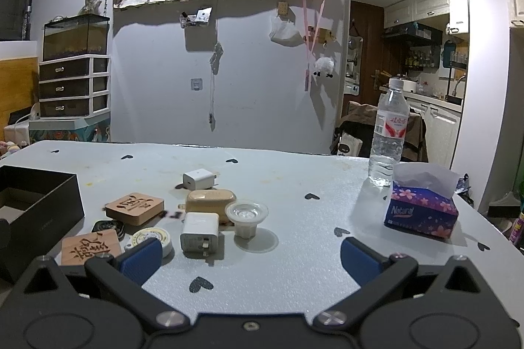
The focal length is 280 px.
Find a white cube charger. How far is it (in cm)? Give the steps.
Position in the image: (201, 179)
Edge pixels: (182, 181), (215, 177)
Apparent size = sqrt((215 - 182)^2 + (181 - 177)^2) = 33 px
Physical size: about 6.0 cm
Depth = focal length * physical size / apparent size = 280 * 6.0 / 33 = 50.9 cm
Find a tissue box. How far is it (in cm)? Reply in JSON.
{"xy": [421, 211], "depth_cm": 35.3}
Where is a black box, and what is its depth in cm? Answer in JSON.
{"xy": [40, 204], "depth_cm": 25.9}
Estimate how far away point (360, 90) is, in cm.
308.4
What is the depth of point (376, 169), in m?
0.547
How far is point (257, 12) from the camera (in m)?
1.086
